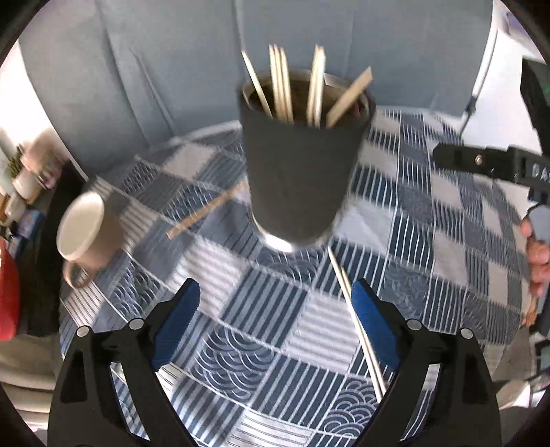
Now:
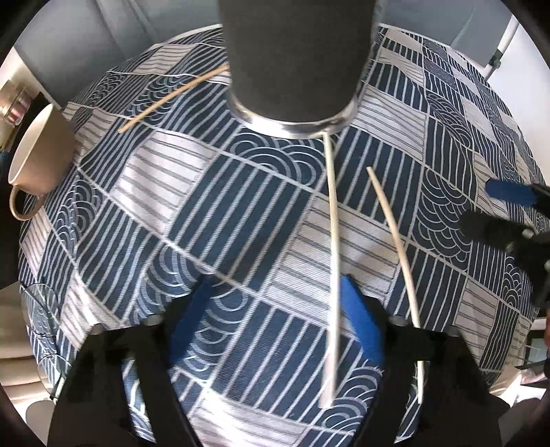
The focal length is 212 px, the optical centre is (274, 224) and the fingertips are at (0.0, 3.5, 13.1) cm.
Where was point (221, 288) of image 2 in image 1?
[257, 348]
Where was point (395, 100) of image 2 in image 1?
[369, 206]
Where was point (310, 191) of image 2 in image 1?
[308, 288]
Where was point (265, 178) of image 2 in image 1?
[280, 283]
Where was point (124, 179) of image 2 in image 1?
[178, 276]
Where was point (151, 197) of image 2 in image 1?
[203, 292]
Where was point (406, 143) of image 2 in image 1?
[374, 243]
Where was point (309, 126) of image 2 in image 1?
[306, 244]
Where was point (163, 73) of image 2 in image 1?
[191, 178]
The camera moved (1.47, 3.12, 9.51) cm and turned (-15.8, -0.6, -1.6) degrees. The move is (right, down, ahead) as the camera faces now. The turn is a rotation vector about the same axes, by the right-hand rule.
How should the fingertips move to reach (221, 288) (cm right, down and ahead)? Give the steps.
Match in image 1: (257, 348)
Lens distortion: large, but it mostly cancels out here
Corrected for the turn = (257, 348) rotated by (15.8, 0.6, 1.6) degrees = (259, 278)
Disparity in x = 259 − 221 = 38 px
Pixels from centre = 259 − 274 = -15 px
Depth = (focal length × move right − pixels from centre × move ahead) / disparity = (212 × 1.47 − (-15) × 9.51) / 38 = (311.64 − (-142.65)) / 38 = 454.29 / 38 = 12.0 cm
Right of the camera ≈ -3.1 cm
Down from the camera ≈ 3.8 cm
From the fingertips = (right, down, depth) − fingertips = (-3.1, 3.8, 12.0) − (0.0, 3.5, 13.1) = (-3.1, 0.3, -1.1) cm
Between the fingers? maybe
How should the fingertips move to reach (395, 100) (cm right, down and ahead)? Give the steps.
Match in image 1: (369, 206)
Lens distortion: too large to triangulate
Estimated depth ≈ 16.8 cm
Right of the camera ≈ 12.8 cm
Down from the camera ≈ -13.0 cm
From the fingertips = (right, down, depth) − fingertips = (12.8, -13.0, 16.8) − (0.0, 3.5, 13.1) = (12.8, -16.5, 3.7) cm
Between the fingers? no
